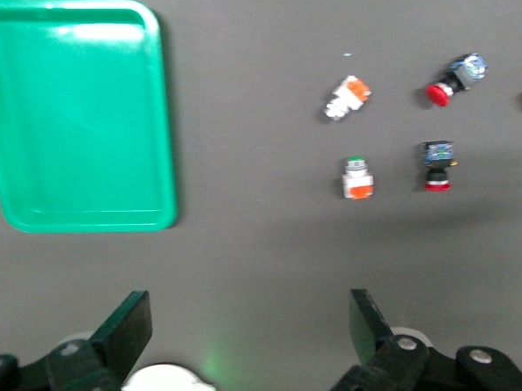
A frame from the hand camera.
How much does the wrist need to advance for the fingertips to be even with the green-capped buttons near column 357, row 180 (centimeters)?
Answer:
36.1
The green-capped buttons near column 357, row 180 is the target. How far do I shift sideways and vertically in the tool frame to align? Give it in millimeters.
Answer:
139 to the right, then 36 up
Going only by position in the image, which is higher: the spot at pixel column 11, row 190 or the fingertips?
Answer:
the spot at pixel column 11, row 190
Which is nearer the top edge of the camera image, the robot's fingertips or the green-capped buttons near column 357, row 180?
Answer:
the green-capped buttons near column 357, row 180
